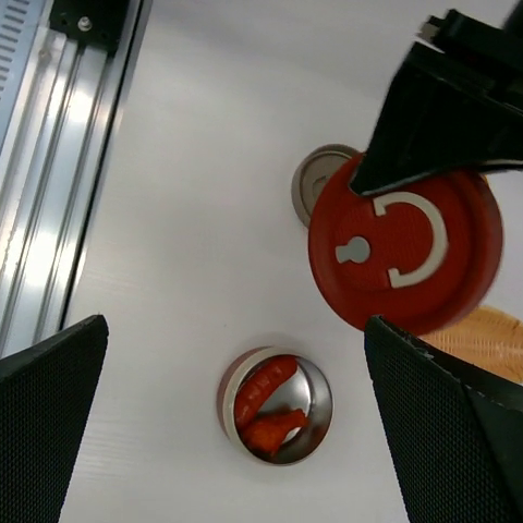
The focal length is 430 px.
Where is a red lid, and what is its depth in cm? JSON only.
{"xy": [409, 255], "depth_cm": 24.6}
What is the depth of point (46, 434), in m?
0.104
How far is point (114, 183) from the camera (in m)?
0.442
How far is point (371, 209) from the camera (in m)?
0.263
